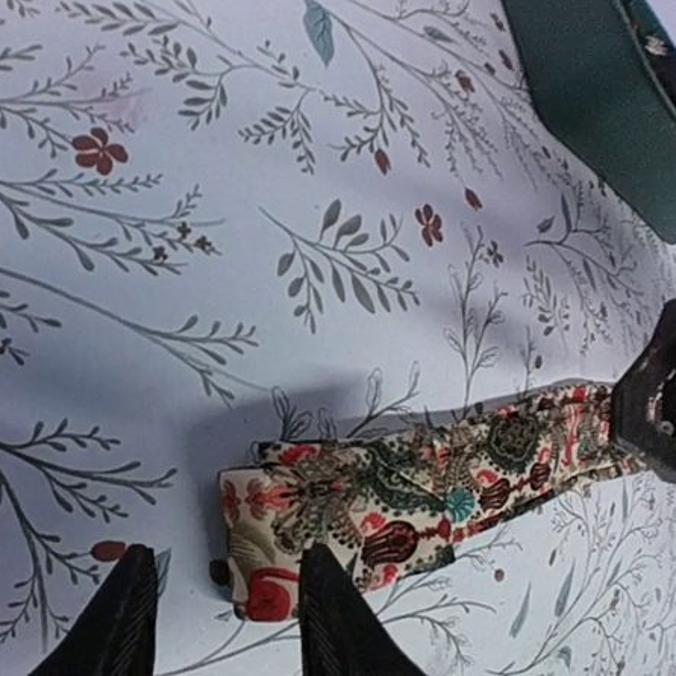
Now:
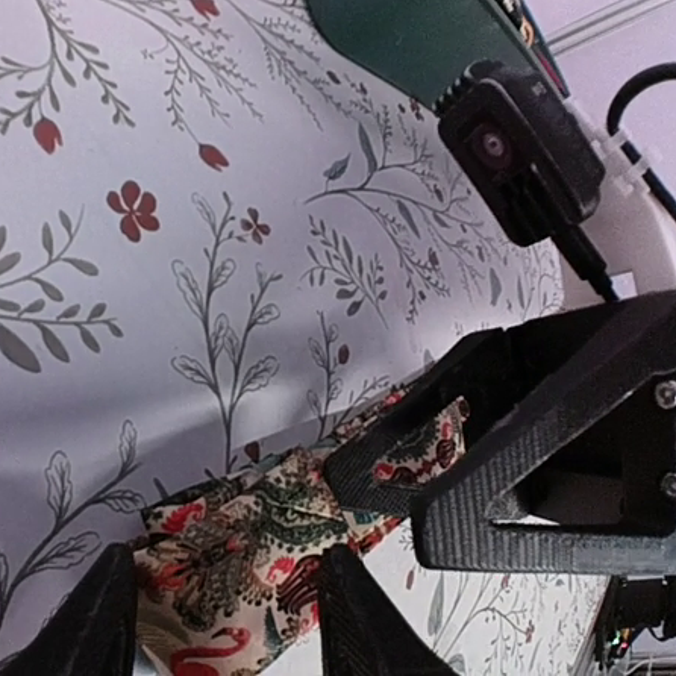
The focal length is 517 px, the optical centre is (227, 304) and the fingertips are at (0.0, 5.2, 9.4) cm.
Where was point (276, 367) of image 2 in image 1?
[499, 355]
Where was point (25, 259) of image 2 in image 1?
[371, 239]
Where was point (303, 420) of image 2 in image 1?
[509, 397]
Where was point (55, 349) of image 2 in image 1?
[383, 302]
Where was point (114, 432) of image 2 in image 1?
[407, 366]
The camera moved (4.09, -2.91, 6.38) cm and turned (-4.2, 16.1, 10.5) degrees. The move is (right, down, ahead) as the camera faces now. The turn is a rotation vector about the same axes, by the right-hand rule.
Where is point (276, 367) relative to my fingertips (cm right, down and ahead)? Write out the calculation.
Match in image 1: (499, 355)
Lens distortion: large, but it mostly cancels out here
With the camera's turn undone = (499, 355) rotated by (4.2, -16.1, -10.5) degrees = (335, 281)
Disparity in y = 281 - 367 = -86 px
Pixels from centre = 281 - 304 = -23 px
Depth = (focal length * move down - pixels from centre * move ahead) / disparity = (517 * (-2.91) - (-23) * 6.38) / (-86) = (-1504.47 - (-146.74)) / (-86) = -1357.73 / (-86) = 15.8 cm
Right of the camera = (x - centre x) * depth / focal length = (276 - 227) * 15.8 / 517 = 1.5 cm
Down from the camera = (y - centre y) * depth / focal length = (367 - 304) * 15.8 / 517 = 1.9 cm
From the fingertips = (right, down, depth) - fingertips = (1.5, 1.9, 15.8) - (0.0, 5.2, 9.4) = (1.5, -3.3, 6.4) cm
Would the fingertips close on that exact spot? no
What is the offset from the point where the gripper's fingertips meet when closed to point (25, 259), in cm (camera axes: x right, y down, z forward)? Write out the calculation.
Match in image 1: (371, 239)
Lens distortion: too large to triangulate
Depth ~ 11.3 cm
Right of the camera ~ -4.7 cm
Down from the camera ~ -1.0 cm
From the fingertips = (right, down, depth) - fingertips = (-4.7, -1.0, 11.3) - (0.0, 5.2, 9.4) = (-4.7, -6.2, 1.9) cm
Would the fingertips close on that exact spot? no
